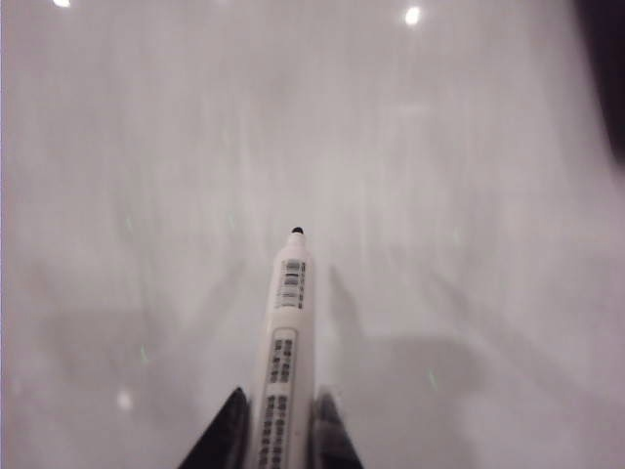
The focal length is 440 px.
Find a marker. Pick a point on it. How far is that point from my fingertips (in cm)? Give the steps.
Where the fingertips would meet: pixel (276, 406), depth ≈ 9.6 cm
Marker: pixel (283, 391), depth ≈ 9.2 cm
Ahead = object depth - fingertip depth = 9.2 - 9.6 = -0.4 cm
Right of the fingertips ≈ 0.2 cm
Down from the fingertips ≈ -0.4 cm
Total distance = √(ahead² + right² + down²) = √((-0.4)² + 0.2² + (-0.4)²) = 0.6 cm
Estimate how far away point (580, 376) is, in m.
0.24
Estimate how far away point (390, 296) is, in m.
0.25
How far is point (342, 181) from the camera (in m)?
0.24
